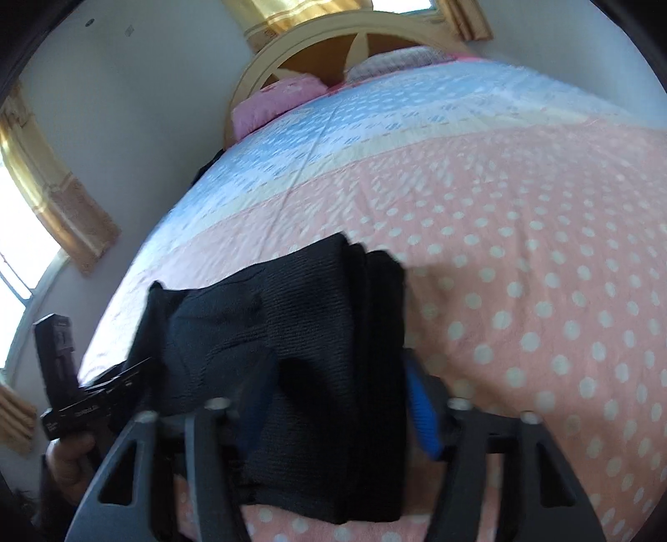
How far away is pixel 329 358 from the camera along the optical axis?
105 mm

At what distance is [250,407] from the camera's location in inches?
2.94

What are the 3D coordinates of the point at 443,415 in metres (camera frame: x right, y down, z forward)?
(0.033, 0.040, 0.068)

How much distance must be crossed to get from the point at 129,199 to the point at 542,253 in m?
2.068

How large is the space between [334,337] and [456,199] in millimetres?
153

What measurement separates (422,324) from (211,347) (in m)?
0.139

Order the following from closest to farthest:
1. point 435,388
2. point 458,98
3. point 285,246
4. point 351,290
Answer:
1. point 435,388
2. point 351,290
3. point 285,246
4. point 458,98

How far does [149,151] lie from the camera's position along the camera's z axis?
1.441 metres

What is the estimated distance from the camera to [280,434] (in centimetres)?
9.6

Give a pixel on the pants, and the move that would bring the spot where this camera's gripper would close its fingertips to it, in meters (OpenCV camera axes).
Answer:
(317, 332), offset (-0.010, -0.016, -0.016)

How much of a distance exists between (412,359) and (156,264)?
0.611 meters

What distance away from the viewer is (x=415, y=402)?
0.284 ft

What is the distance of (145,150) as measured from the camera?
140.3 centimetres

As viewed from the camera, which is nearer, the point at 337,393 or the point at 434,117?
the point at 337,393

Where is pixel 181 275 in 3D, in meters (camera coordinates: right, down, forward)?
(-0.253, -0.019, 0.364)

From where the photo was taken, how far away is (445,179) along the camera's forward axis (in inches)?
8.18

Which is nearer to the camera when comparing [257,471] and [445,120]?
[257,471]

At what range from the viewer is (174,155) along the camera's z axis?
170.2 cm
